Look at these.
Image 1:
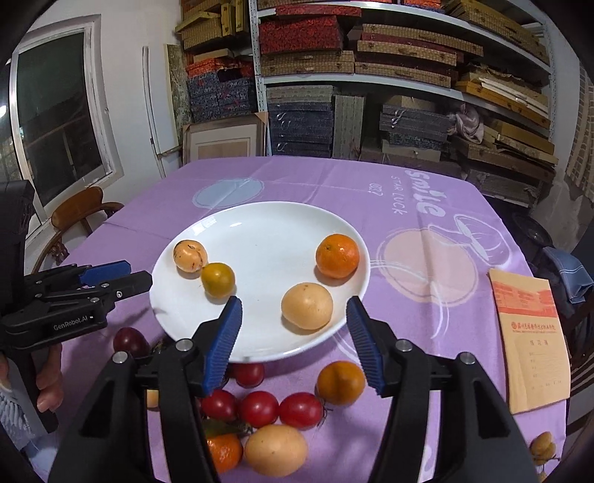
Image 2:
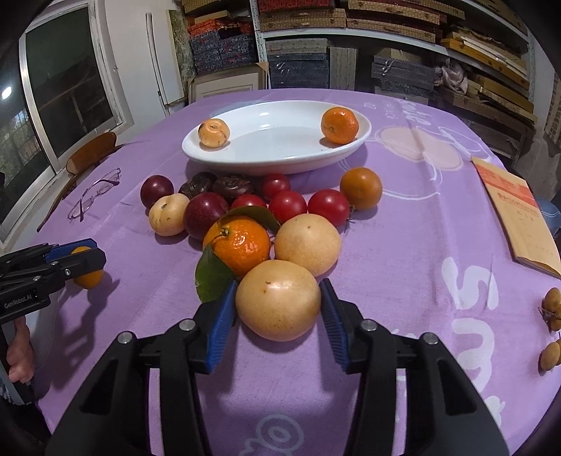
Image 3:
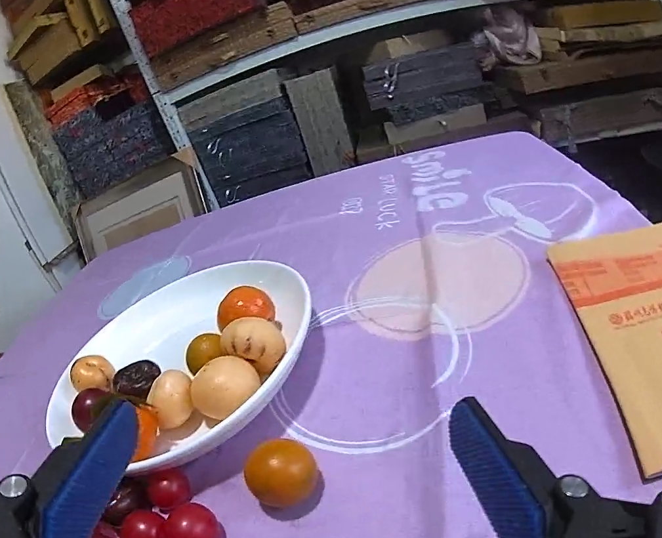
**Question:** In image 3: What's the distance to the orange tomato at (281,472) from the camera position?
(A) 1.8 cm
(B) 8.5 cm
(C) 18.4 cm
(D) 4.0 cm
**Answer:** C

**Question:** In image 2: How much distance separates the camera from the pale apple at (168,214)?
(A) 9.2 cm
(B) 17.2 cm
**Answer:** B

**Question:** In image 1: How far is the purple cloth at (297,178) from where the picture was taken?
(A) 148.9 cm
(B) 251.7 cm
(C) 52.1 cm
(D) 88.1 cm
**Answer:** C

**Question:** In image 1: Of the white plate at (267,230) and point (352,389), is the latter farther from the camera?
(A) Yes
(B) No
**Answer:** B

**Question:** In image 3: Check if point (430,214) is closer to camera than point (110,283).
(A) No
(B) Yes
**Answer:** B

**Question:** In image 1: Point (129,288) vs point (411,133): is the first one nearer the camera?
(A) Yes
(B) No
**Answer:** A

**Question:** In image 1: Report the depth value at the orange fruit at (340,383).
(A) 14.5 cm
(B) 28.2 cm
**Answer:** A

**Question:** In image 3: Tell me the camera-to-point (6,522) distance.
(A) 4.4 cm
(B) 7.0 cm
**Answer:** A

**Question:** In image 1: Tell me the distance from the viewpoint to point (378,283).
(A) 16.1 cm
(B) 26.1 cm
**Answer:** B

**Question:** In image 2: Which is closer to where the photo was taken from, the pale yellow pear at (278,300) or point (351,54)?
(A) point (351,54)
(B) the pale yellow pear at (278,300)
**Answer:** B

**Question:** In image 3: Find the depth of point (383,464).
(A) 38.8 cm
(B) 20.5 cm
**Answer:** B

